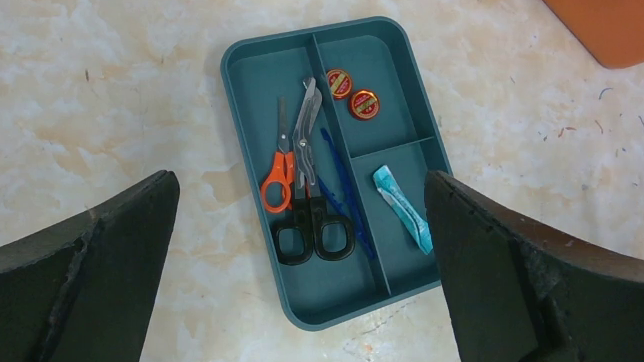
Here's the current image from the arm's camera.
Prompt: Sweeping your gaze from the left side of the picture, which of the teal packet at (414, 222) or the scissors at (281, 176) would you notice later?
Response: the teal packet

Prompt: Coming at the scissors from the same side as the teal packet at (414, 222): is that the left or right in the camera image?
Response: right

